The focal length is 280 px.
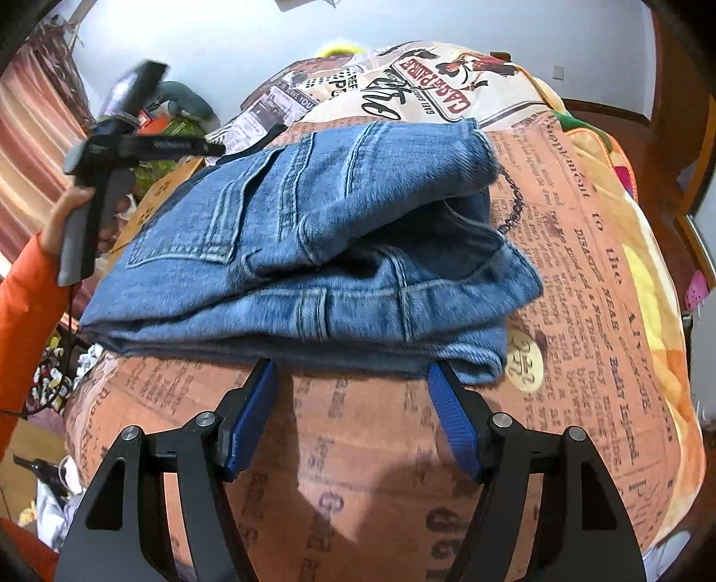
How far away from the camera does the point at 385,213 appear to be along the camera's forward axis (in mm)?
95

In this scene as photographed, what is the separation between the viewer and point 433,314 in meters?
0.103

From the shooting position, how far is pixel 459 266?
0.108 meters

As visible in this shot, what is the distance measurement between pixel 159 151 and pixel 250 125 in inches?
21.24

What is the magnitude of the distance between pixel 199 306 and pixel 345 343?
0.071 meters

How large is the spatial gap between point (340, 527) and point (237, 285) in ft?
0.350

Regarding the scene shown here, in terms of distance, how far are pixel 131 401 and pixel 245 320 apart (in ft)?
0.348

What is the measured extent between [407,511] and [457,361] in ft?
0.221

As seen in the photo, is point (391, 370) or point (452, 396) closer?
point (452, 396)

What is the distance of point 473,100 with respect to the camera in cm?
30.9

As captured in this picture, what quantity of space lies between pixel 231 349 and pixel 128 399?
89 mm

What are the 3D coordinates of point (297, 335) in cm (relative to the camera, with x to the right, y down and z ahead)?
(-2.0, 1.4, 10.6)

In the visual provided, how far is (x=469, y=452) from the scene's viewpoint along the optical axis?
0.215 feet

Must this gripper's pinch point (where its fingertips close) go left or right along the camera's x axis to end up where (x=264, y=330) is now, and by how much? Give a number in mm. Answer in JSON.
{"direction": "left", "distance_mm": 36}

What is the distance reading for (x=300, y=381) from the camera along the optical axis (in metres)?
0.124

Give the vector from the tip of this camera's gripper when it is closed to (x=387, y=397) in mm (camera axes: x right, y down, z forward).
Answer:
(15, 7, -14)

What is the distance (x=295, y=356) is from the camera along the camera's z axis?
12.2 centimetres

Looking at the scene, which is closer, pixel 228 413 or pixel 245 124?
pixel 228 413

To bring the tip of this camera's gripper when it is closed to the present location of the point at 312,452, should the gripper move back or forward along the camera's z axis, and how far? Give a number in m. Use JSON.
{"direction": "back", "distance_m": 0.029}

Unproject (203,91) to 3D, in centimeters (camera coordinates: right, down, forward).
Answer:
(-92.0, -130.1, 117.8)

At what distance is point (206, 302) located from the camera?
0.115m

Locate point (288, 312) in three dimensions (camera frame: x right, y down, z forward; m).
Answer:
(-0.024, 0.005, 0.106)

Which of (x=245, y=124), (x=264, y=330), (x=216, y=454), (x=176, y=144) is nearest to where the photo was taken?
(x=216, y=454)

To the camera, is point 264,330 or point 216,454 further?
point 264,330

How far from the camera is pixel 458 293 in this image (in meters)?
0.104

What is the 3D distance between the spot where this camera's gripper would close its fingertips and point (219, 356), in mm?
71

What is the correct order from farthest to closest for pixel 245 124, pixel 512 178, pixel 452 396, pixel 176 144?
pixel 245 124
pixel 512 178
pixel 176 144
pixel 452 396
